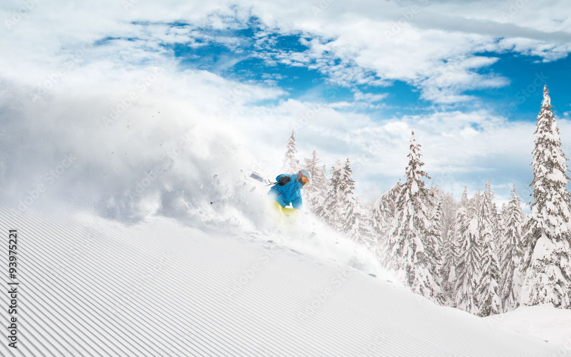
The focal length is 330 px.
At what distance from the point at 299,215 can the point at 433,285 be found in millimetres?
12254

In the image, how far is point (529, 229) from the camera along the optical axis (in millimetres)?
18141

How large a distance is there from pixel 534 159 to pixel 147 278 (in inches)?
792

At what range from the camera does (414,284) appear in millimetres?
19547

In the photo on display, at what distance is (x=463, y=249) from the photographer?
2712 centimetres

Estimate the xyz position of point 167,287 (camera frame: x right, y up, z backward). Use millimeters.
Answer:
(-2881, -2665, -7965)

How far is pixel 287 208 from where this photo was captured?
12414 mm

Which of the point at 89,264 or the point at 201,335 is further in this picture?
the point at 89,264

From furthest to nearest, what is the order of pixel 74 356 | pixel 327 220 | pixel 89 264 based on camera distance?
1. pixel 327 220
2. pixel 89 264
3. pixel 74 356

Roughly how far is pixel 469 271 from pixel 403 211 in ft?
37.3

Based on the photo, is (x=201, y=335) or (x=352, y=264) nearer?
(x=201, y=335)

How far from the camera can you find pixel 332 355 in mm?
6934

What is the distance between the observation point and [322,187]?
3700 centimetres

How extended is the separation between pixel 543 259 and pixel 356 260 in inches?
439

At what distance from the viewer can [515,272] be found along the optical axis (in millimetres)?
23594

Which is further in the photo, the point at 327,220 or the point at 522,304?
the point at 327,220

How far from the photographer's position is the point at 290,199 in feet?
39.8

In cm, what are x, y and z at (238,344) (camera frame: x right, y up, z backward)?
(-94, -334, -657)

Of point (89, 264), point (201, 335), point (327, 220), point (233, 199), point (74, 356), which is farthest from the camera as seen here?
point (327, 220)

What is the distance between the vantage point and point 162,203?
44.8 feet

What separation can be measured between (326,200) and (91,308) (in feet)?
77.3

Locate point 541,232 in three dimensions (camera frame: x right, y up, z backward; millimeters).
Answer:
(14024, -2946, -17891)

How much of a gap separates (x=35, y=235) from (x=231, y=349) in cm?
640
